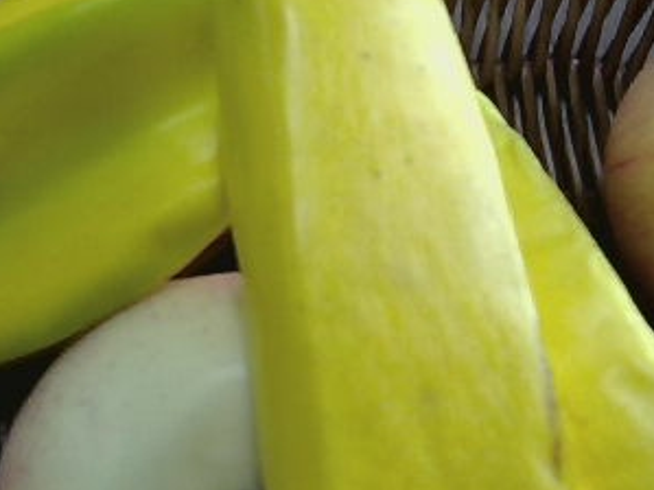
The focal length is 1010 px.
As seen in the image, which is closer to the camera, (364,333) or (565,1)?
(364,333)

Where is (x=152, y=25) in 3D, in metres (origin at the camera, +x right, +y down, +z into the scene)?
(-0.029, -0.036, 0.166)

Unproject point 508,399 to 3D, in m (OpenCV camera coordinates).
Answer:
(0.019, 0.016, 0.106)

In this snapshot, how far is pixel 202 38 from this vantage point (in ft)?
0.547

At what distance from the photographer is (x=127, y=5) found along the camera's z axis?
0.542 feet

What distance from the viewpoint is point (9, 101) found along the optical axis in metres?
0.165

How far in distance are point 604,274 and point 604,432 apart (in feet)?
0.066

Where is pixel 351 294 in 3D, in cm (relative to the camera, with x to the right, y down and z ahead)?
(0.3, 0.5, 10.8)

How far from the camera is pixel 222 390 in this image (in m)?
0.135

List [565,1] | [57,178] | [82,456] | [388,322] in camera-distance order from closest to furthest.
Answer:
[388,322]
[82,456]
[57,178]
[565,1]

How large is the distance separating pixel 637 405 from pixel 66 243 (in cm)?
9.2

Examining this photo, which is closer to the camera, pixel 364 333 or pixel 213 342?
pixel 364 333

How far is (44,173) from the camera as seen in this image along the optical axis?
16.5 cm

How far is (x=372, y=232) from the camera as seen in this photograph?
0.357 feet

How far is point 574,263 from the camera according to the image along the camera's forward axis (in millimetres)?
125

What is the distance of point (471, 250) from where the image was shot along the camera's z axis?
0.109m

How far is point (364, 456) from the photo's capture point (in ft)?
0.348

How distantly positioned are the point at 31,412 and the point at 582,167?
0.137 m

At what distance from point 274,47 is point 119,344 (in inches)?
2.16

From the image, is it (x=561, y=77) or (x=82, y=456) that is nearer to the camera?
(x=82, y=456)

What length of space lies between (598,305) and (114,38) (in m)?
0.090

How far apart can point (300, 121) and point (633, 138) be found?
0.313ft

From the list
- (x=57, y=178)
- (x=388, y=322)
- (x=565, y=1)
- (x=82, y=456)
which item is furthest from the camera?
(x=565, y=1)
